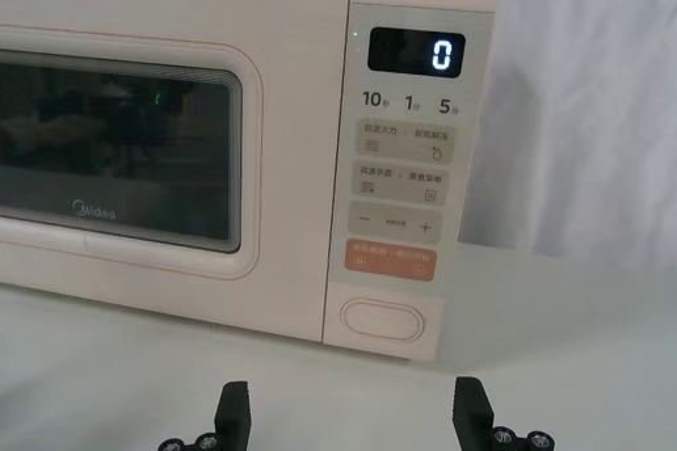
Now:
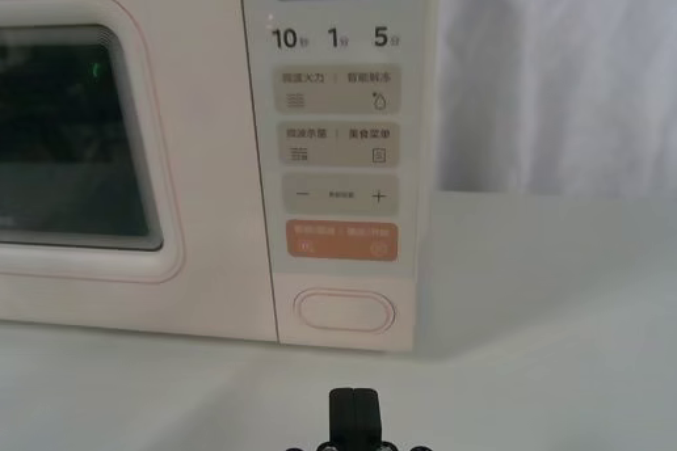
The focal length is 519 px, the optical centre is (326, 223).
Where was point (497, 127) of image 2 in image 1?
[512, 192]
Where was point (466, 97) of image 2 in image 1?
[487, 163]
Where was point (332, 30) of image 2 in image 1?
[408, 97]
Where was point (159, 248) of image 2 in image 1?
[235, 251]
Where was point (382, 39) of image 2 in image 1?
[445, 108]
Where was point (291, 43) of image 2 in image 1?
[376, 103]
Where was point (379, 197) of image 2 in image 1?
[426, 228]
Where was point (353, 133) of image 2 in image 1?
[413, 175]
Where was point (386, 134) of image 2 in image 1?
[438, 179]
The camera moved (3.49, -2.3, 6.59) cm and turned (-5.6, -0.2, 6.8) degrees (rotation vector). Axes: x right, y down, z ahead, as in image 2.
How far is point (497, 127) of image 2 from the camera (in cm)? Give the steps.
In image 1: (512, 192)
Lens distortion: small
With the camera's turn undone = (512, 192) rotated by (5.6, 0.2, -6.8) degrees = (508, 118)
Shift in x = 508 − 497 = 11 px
Pixels from centre = 508 − 326 = 182 px
Depth = (focal length × move right − pixels from centre × move ahead) ÷ shift = (519 × 3.49 − 182 × 6.59) ÷ 11 = (1811.31 − 1199.38) ÷ 11 = 611.93 ÷ 11 = 55.6 cm
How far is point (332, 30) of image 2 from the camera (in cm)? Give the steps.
In image 1: (408, 97)
Lens distortion: small
With the camera's turn undone = (408, 97) rotated by (5.6, 0.2, -6.8) degrees = (393, 32)
Shift in x = 393 − 332 = 61 px
Pixels from centre = 393 − 326 = 67 px
Depth = (focal length × move right − pixels from centre × move ahead) ÷ shift = (519 × 3.49 − 67 × 6.59) ÷ 61 = (1811.31 − 441.53) ÷ 61 = 1369.78 ÷ 61 = 22.5 cm
